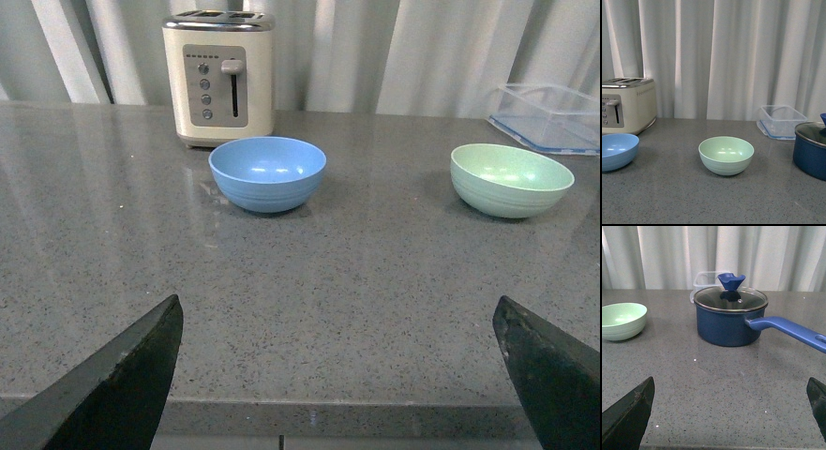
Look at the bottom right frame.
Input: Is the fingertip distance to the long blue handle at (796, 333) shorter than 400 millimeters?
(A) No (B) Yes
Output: (B) Yes
